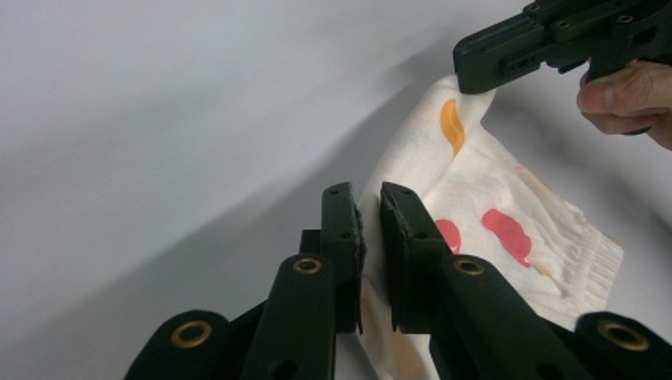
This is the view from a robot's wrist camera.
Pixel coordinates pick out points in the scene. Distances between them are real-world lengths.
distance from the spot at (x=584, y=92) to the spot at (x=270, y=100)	17.5cm.
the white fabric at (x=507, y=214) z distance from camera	17.3cm.
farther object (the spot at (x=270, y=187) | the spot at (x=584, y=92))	The spot at (x=584, y=92).
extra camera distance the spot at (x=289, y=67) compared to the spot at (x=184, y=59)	3.0cm.
